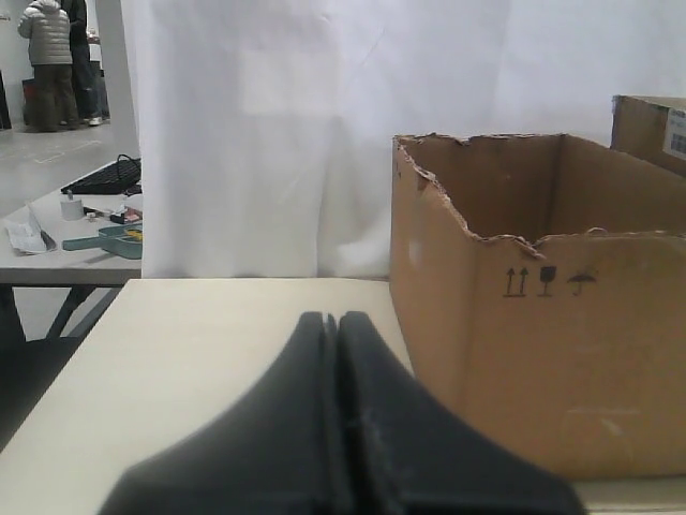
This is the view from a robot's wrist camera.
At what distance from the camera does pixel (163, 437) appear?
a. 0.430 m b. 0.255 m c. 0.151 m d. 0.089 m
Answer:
a
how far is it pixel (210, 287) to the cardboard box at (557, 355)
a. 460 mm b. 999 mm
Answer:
a
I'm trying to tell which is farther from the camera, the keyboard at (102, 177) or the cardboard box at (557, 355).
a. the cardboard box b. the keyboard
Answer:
b
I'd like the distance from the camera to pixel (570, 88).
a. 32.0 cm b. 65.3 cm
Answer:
b
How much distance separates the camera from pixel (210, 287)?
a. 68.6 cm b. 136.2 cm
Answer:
a
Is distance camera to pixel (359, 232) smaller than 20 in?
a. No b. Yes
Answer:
a
